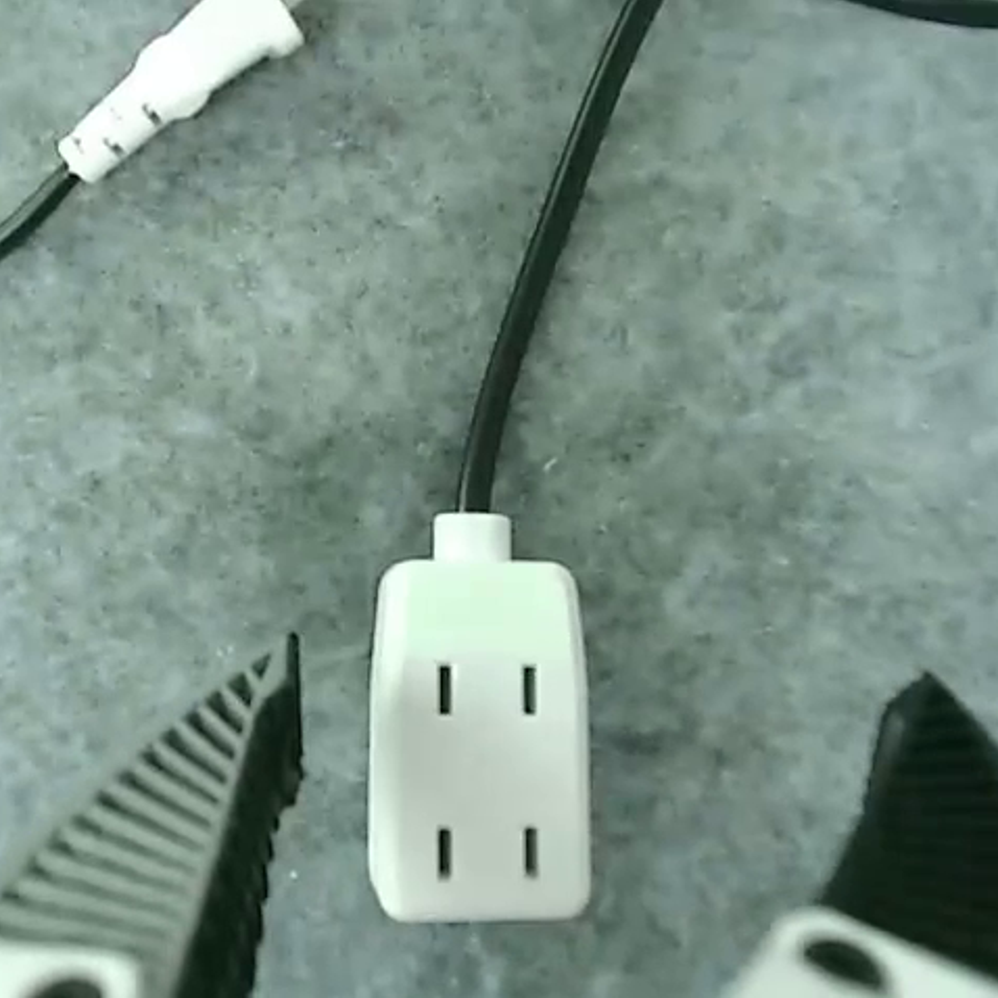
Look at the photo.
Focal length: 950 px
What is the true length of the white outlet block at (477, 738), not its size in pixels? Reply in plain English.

I'd say 2.1 inches.

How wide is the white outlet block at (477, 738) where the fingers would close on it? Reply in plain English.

1.1 inches, roughly.

